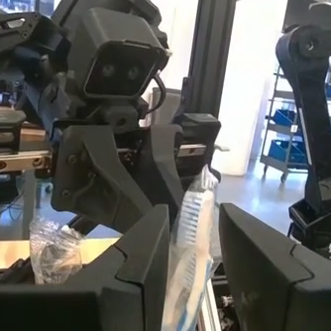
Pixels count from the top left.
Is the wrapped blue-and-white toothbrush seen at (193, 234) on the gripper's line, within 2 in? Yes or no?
Yes.

